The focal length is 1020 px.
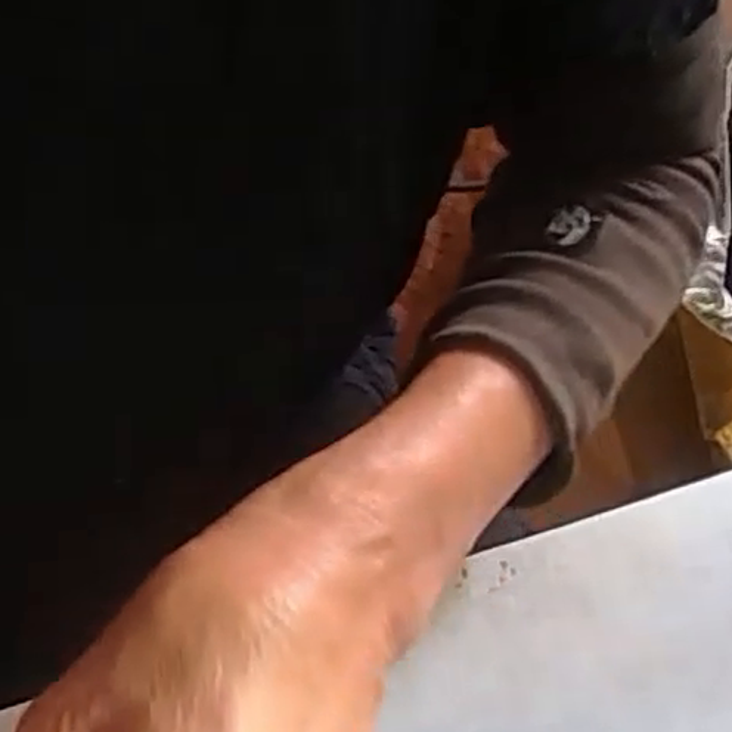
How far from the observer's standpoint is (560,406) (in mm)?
270

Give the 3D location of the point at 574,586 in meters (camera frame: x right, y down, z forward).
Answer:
(0.064, 0.066, 0.313)

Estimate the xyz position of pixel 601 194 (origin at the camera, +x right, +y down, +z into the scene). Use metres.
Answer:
(0.071, -0.052, 0.303)

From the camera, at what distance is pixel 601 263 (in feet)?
0.949

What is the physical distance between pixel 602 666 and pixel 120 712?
15.5 centimetres

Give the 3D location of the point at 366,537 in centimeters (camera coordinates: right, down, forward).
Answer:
(0.0, 3.7, 22.4)

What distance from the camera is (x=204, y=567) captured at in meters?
0.206

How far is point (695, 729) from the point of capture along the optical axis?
289 millimetres

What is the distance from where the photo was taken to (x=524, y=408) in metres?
0.264

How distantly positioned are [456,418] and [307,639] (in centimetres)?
6.8

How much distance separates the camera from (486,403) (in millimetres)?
255

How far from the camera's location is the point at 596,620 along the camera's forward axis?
1.008 feet

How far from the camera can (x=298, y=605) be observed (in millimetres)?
207

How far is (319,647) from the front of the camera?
0.207m
